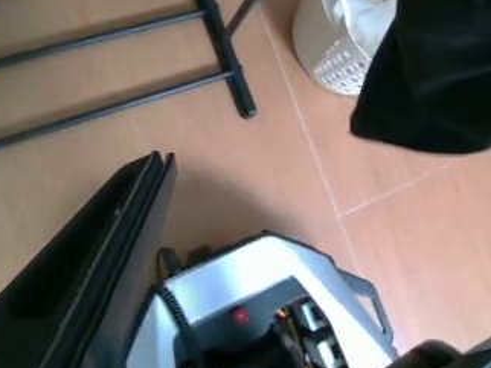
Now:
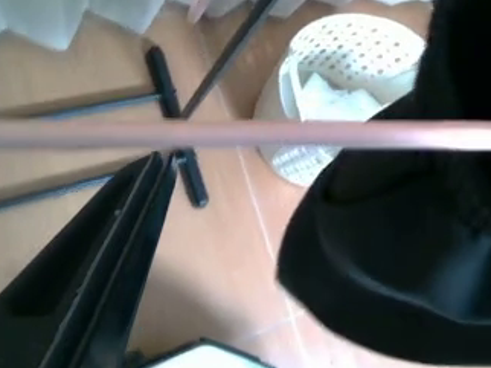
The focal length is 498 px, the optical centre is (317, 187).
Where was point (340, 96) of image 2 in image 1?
[376, 5]
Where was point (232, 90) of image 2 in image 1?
[270, 5]
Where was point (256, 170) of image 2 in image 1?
[298, 80]
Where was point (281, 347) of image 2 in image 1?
[329, 244]
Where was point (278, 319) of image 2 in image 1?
[326, 219]
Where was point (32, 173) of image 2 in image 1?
[96, 90]
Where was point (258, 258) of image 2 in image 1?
[304, 164]
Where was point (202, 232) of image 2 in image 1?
[252, 141]
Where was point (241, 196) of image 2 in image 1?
[286, 106]
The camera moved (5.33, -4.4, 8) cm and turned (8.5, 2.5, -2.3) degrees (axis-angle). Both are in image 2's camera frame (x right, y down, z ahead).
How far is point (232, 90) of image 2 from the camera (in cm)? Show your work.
Match in image 1: (270, 5)
Lens distortion: small
With the camera's turn undone = (270, 5) rotated by (-8.5, -2.5, 2.3) degrees = (256, 82)
Disparity in x = 256 - 232 = 24 px
Pixels from centre = 256 - 317 = -61 px
Depth = (focal length × move right - pixels from centre × move ahead) / disparity = (498 × 5.33 - (-61) × 8) / 24 = (2654.34 - (-488)) / 24 = 3142.34 / 24 = 130.9 cm
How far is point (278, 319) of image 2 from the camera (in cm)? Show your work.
Match in image 1: (326, 219)
Lens distortion: small
With the camera's turn undone = (326, 219) rotated by (-8.5, -2.5, 2.3) degrees = (301, 294)
Disparity in y = 294 - 319 = -25 px
Pixels from centre = 294 - 187 = 107 px
Depth = (focal length × move down - pixels from centre × move ahead) / disparity = (498 × (-4.4) - 107 × 8) / (-25) = (-2191.2 - 856) / (-25) = -3047.2 / (-25) = 121.9 cm
